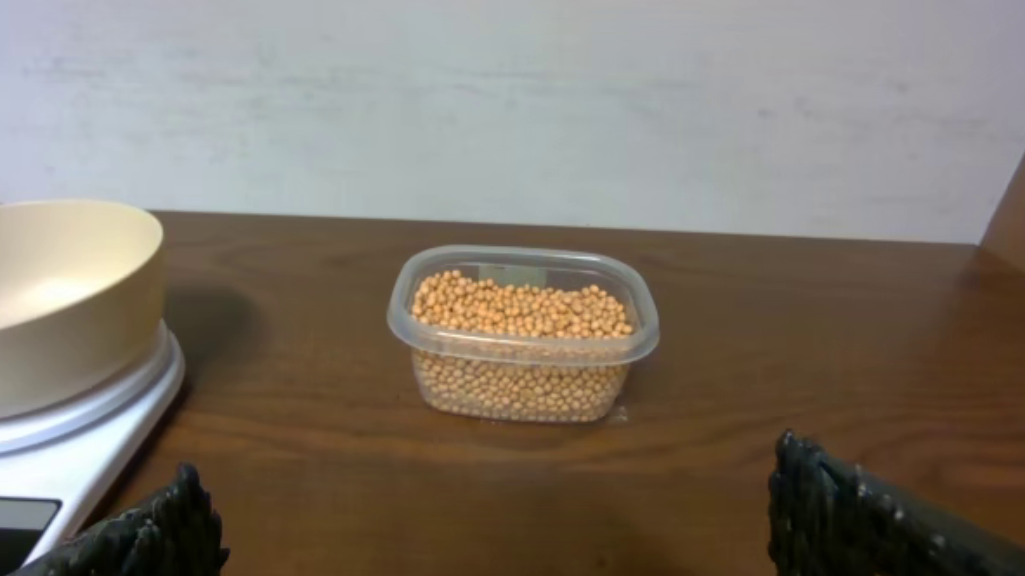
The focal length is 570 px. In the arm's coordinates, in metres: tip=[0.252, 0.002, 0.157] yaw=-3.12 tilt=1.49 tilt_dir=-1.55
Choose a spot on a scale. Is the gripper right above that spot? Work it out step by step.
Scale: pixel (23, 469)
Going straight down, the gripper lands: below the image
Gap right in the image ≈ -0.219 m
Gap up in the image ≈ 0.136 m
Image right, in the arm's axes = (cos(yaw), sin(yaw)) = (cos(-3.12), sin(-3.12)) = (-1.000, -0.022)
Image up, in the arm's axes = (-sin(yaw), cos(yaw)) = (0.022, -1.000)
Move = gap right × image right + gap up × image up = -0.219 × (-1.000, -0.022) + 0.136 × (0.022, -1.000) = (0.222, -0.131) m
New position = tip + move = (0.252, 0.002) + (0.222, -0.131) = (0.474, -0.129) m
Length of the move = √(0.222² + (-0.131)²) = 0.258 m
Lined up (within 0.02 m)? 0.258 ≥ 0.02, so no
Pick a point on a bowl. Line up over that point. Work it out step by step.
Bowl: pixel (42, 268)
Going straight down, the gripper lands: below the image
Gap right in the image ≈ -0.282 m
Gap up in the image ≈ 0.265 m
Image right, in the arm's axes = (cos(yaw), sin(yaw)) = (cos(-3.12), sin(-3.12)) = (-1.000, -0.022)
Image up, in the arm's axes = (-sin(yaw), cos(yaw)) = (0.022, -1.000)
Move = gap right × image right + gap up × image up = -0.282 × (-1.000, -0.022) + 0.265 × (0.022, -1.000) = (0.288, -0.259) m
New position = tip + move = (0.252, 0.002) + (0.288, -0.259) = (0.540, -0.257) m
Length of the move = √(0.288² + (-0.259)²) = 0.387 m
Lined up already (within 0.02 m)? 0.387 ≥ 0.02, so no
